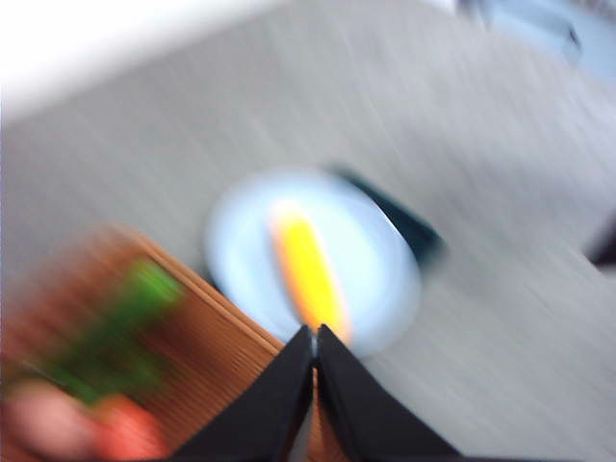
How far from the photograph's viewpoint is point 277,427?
7.4 centimetres

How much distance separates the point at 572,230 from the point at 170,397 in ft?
1.637

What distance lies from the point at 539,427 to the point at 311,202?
31.9 centimetres

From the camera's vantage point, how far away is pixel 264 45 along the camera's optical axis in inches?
27.39

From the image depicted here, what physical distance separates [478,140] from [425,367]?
364mm

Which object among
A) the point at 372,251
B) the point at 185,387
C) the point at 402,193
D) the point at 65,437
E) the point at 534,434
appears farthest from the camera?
the point at 402,193

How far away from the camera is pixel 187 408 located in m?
0.359

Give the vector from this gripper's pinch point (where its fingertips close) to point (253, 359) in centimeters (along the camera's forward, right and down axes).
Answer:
(23.0, -5.1, 7.4)

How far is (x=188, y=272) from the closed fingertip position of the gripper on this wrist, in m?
0.274

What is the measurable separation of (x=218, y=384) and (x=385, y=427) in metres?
0.328

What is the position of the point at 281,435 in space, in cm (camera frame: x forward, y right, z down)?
(7.6, -0.6, 3.5)

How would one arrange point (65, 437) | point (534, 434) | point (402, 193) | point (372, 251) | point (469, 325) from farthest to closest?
point (402, 193) > point (372, 251) > point (469, 325) > point (534, 434) > point (65, 437)

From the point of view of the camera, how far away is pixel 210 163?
0.540m

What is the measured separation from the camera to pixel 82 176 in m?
0.495

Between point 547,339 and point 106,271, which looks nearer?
point 106,271

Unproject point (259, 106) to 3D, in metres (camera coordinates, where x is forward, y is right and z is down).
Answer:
(0.614, -0.078, -0.176)

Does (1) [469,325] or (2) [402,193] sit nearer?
(1) [469,325]

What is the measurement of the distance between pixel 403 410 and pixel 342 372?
0.017 metres

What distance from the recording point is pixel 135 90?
1.965 feet

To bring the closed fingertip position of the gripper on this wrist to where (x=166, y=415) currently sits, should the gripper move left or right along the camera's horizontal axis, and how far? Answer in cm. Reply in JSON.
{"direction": "left", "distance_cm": 12.1}

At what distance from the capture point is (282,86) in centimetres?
64.6

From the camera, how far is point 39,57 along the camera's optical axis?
0.601m

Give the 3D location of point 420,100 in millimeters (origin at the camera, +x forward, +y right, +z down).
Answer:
(669, 160, -200)

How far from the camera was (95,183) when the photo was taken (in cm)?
49.2

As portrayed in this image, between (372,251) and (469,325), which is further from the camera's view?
(372,251)

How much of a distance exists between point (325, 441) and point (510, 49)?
854mm

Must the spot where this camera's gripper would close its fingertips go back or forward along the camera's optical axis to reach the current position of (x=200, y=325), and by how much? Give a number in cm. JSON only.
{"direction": "forward", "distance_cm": 25.2}
